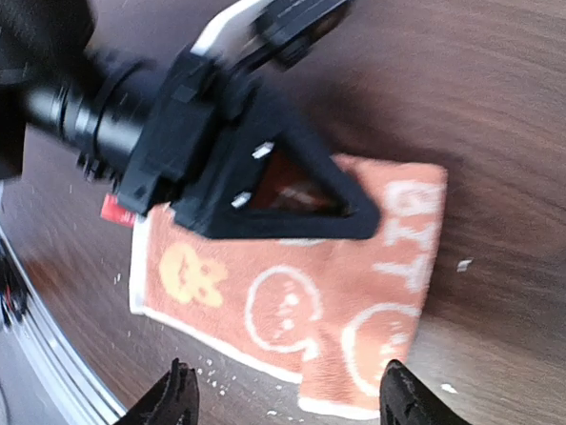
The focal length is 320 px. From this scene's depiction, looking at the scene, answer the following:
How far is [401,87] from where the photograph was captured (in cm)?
16.9

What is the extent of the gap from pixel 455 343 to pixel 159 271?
19.3 centimetres

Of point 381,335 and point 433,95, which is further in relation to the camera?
point 433,95

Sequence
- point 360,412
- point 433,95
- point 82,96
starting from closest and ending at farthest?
point 82,96
point 360,412
point 433,95

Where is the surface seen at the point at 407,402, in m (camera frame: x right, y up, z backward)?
(0.032, -0.049, -0.069)

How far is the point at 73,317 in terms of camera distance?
0.300 meters

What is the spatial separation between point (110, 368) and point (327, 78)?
0.320m

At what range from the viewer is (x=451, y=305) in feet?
0.482

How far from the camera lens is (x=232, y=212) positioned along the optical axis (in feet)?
0.412

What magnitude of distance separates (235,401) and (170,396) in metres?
0.150

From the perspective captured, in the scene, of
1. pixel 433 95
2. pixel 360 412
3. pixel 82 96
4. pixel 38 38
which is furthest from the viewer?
pixel 433 95

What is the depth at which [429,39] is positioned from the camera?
6.42 inches

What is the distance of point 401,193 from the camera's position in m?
0.138

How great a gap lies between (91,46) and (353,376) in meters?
0.482

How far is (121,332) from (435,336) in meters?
0.255

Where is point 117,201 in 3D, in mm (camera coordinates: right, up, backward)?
(-58, 4, -104)

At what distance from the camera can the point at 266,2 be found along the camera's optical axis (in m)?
0.127

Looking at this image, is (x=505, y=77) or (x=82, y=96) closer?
(x=82, y=96)

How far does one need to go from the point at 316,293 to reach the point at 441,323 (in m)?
0.069

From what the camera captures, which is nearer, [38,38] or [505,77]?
[38,38]

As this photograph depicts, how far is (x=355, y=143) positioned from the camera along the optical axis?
0.179 metres

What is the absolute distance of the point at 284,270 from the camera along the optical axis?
0.175 meters

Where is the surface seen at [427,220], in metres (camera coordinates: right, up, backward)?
(0.064, -0.004, -0.133)
